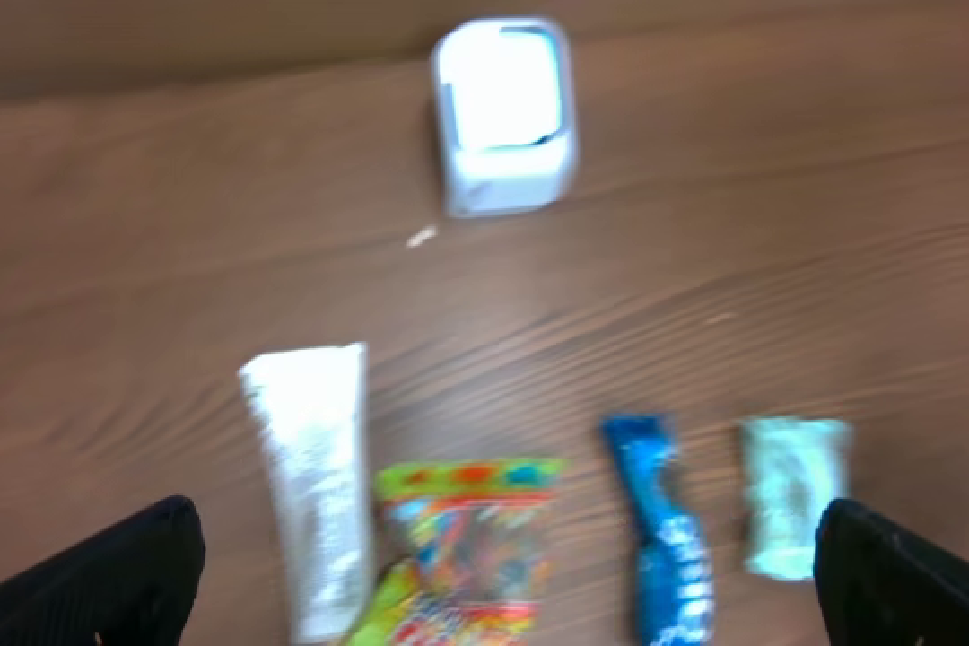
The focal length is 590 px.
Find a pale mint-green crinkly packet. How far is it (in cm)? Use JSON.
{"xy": [795, 447], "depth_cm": 44.4}
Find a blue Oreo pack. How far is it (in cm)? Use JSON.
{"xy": [672, 584], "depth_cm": 39.7}
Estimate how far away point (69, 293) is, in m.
0.423
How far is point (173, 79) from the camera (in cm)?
47.9
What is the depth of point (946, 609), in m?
0.065
